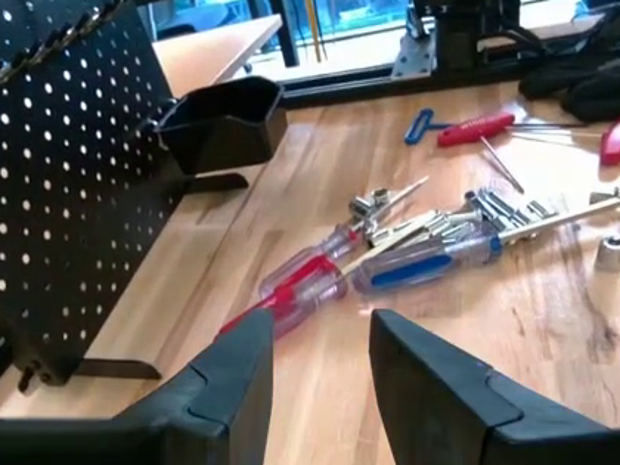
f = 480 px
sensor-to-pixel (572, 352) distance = 29.2 centimetres.
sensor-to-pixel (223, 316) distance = 37.9 centimetres.
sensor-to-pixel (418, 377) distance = 7.7 centimetres.
